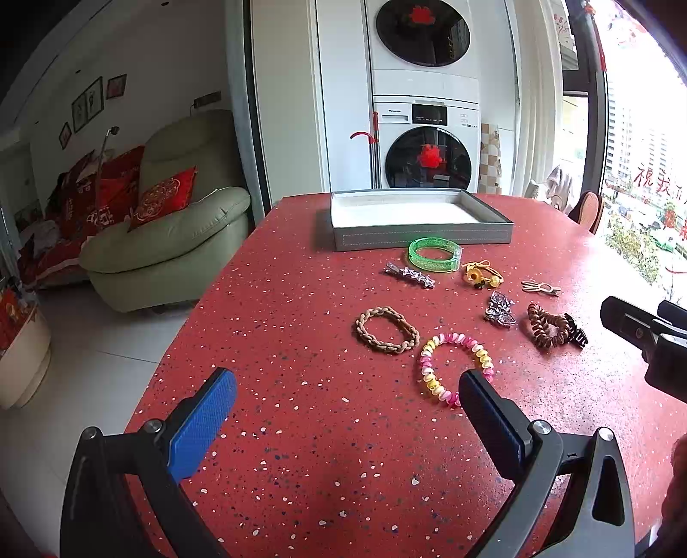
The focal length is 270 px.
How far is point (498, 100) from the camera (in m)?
1.12
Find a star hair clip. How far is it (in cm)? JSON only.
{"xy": [406, 274], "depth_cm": 30.2}
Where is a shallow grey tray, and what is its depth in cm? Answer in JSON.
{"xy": [366, 217], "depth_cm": 47.7}
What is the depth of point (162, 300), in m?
1.05
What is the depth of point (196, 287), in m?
1.04
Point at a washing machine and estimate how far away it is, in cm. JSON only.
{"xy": [430, 138], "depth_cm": 119.6}
